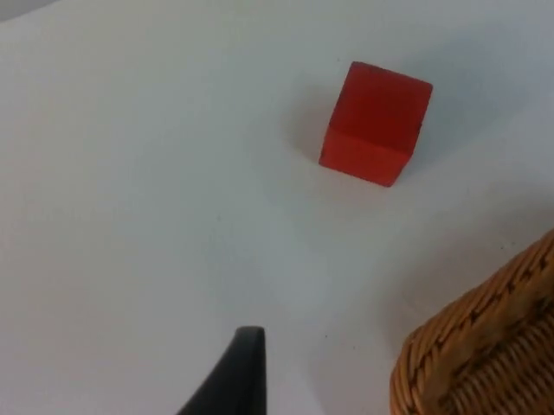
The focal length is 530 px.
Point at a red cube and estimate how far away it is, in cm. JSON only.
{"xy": [376, 121], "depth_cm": 29.6}
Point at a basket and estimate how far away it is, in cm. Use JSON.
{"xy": [479, 359], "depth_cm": 29.1}
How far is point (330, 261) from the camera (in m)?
0.32
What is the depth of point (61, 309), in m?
0.30
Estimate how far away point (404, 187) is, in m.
0.34
